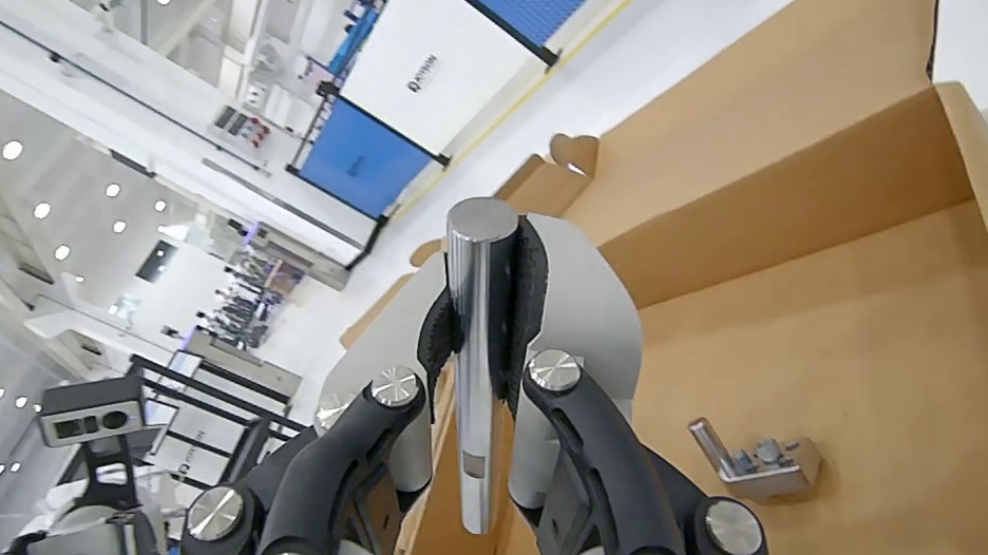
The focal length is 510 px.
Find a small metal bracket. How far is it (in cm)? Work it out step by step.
Location: (756, 461)
Edge pixels: (704, 454), (816, 476)
Size in the image = sqrt((816 - 704)^2 + (476 - 454)^2) = 114 px
Physical size ≈ 4.8 cm
Depth = focal length * physical size / size in the image = 510 * 4.8 / 114 = 21.5 cm
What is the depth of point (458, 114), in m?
3.587
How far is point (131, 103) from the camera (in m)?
3.791
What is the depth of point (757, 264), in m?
0.290
